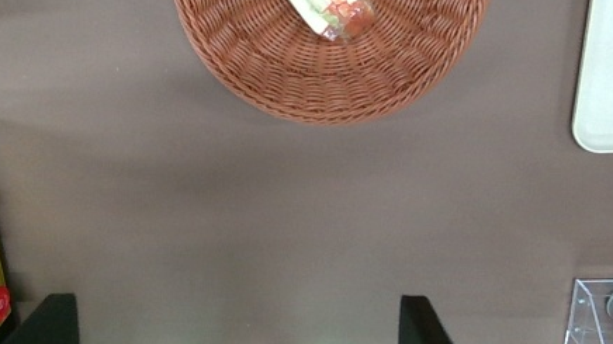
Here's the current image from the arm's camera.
From where the fingers are now, what move reaches the basket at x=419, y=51? Give all three directions.
[1] 15 centimeters right, then 7 centimeters up, then 40 centimeters forward [2] 15 centimeters right, then 7 centimeters down, then 40 centimeters forward [3] 15 centimeters left, then 7 centimeters up, then 40 centimeters forward [4] 15 centimeters left, then 7 centimeters down, then 40 centimeters forward
-> [1] 15 centimeters right, then 7 centimeters up, then 40 centimeters forward
